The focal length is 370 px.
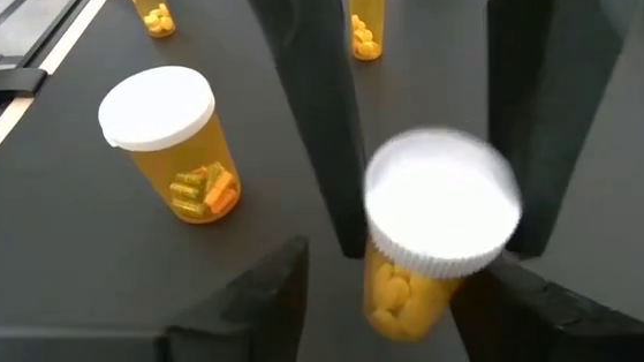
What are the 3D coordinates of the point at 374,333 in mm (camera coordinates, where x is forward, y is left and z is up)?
(156, -23, -64)

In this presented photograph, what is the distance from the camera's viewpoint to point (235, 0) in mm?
332

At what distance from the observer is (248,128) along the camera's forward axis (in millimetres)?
235

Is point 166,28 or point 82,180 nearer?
point 82,180

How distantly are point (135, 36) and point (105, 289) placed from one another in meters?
0.220

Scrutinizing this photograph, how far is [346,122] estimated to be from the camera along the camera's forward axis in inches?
2.47

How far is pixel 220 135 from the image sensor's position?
0.566ft

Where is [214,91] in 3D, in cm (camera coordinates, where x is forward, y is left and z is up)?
(25.9, 7.3, 6.1)

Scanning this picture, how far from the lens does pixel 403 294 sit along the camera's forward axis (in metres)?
0.075

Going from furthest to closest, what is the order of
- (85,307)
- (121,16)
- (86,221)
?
(121,16), (86,221), (85,307)

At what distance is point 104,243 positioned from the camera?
0.633 feet

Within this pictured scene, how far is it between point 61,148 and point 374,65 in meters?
0.211

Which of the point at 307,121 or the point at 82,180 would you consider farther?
the point at 82,180

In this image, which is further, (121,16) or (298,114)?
(121,16)

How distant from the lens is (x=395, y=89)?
0.247 meters

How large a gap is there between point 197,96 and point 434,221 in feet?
0.413

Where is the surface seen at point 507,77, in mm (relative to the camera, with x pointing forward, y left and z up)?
(70, -36, 20)

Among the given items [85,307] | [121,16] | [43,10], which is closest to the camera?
[85,307]

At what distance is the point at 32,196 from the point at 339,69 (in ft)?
0.752

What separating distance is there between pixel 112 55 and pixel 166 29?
0.046m

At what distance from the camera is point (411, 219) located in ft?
0.203

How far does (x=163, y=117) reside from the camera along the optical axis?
5.96 inches
